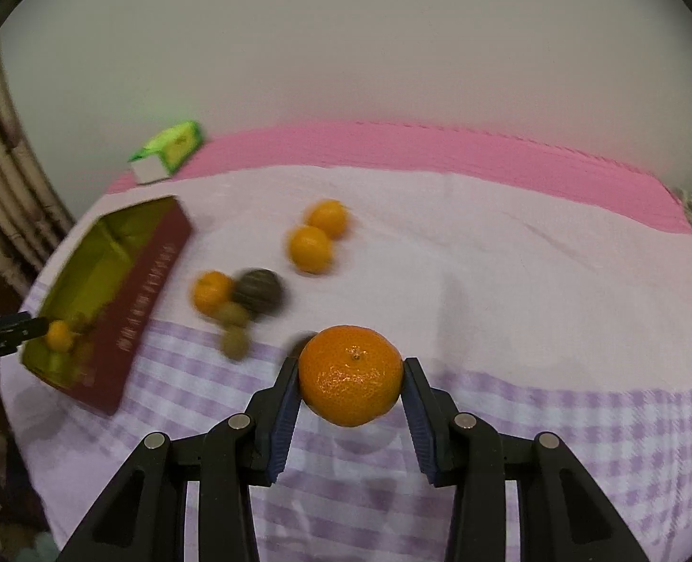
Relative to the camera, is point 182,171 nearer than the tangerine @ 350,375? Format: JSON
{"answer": false}
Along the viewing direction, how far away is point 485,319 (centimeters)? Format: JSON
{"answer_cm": 19.2}
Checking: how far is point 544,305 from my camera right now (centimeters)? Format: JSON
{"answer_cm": 19.1}
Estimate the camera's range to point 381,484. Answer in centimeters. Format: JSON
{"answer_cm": 13.6}
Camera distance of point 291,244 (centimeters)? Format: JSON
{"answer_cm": 22.5}
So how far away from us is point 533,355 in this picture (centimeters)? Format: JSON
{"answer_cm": 16.9}
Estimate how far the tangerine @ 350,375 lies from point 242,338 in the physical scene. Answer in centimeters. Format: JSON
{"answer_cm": 11.7}
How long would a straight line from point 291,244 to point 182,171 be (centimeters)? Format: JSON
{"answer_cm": 36.5}
